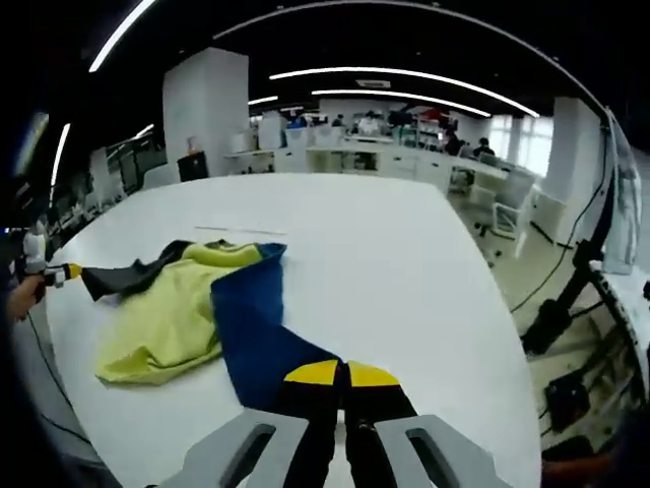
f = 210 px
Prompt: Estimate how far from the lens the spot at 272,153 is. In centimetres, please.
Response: 219.7 cm.

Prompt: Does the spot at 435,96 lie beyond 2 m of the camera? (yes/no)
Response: Yes.

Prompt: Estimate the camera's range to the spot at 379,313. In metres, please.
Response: 0.268 m.

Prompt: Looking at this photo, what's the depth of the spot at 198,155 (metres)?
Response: 2.070 m.

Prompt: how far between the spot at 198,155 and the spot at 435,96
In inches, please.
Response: 208.9 in.

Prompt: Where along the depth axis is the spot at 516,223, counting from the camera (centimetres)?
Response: 140.2 cm.

